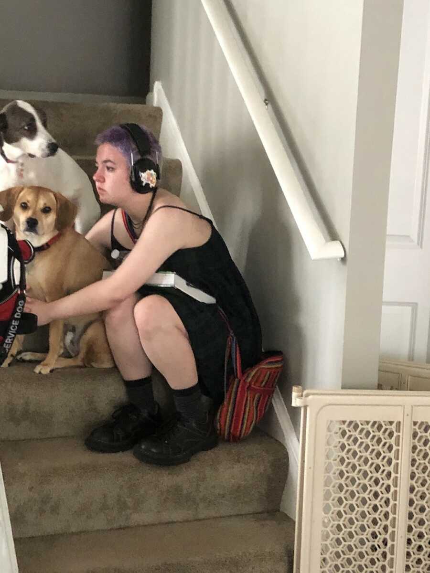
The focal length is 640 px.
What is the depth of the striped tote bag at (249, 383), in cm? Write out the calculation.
Edges: (224, 312), (220, 439)
True size ≈ 33.6 cm
Size in the image = √((224 − 220)² + (439 − 312)²) = 127 px
Distance = focal length × true size ÷ size in the image = 640 × 33.6 ÷ 127 = 169.3 cm
